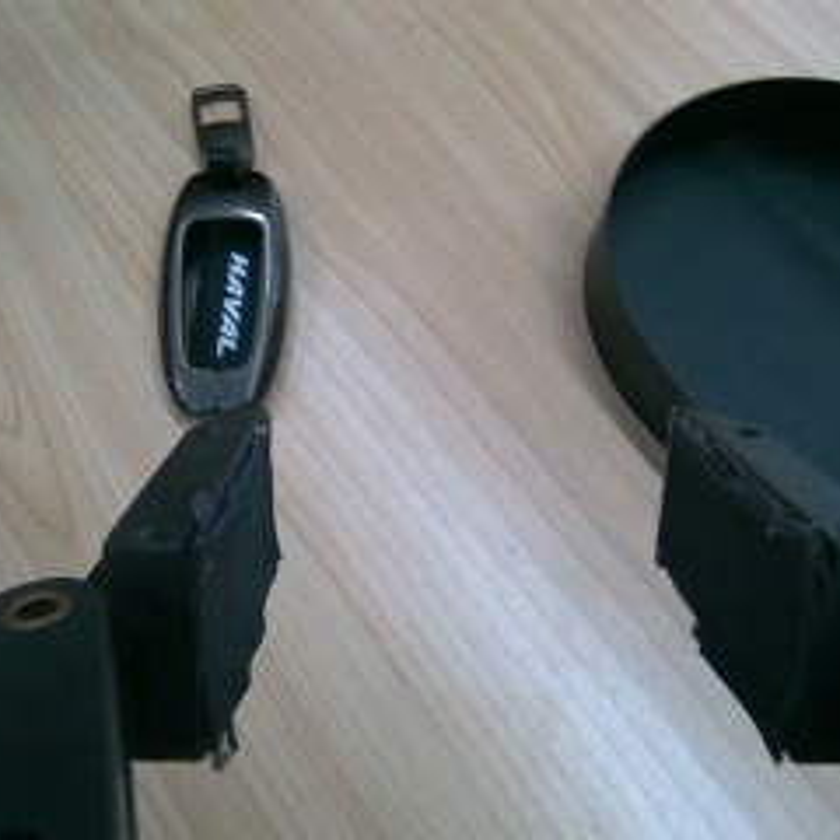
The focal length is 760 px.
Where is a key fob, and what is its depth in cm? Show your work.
Pixel: (222, 285)
Endpoints: (166, 248), (285, 248)
Size in the image = 285 - 166 = 119 px
Physical size ≈ 3.9 cm
Distance from the camera = focal length × physical size / size in the image = 760 × 3.9 / 119 = 24.9 cm
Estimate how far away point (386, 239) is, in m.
0.27
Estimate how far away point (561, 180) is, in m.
0.29
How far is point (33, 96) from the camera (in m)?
0.29
